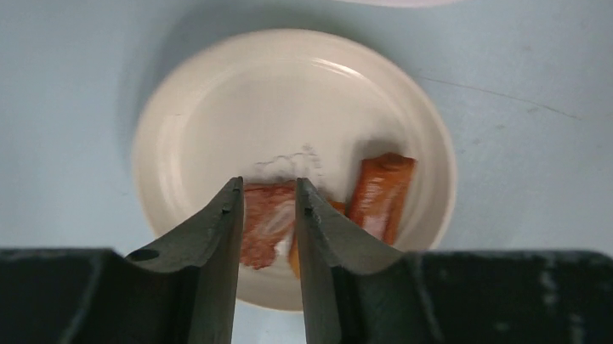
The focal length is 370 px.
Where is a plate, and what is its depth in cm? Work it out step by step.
Position in the image: (286, 104)
Edges: (138, 127), (452, 145)
Size in the image = sqrt((452 - 138)**2 + (145 - 127)**2) = 315 px
Real size ~ 19.2 cm
Depth = focal length * real size / size in the image = 370 * 19.2 / 315 = 22.6 cm
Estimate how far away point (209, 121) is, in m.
0.247
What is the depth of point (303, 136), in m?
0.243
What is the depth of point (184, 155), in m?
0.260
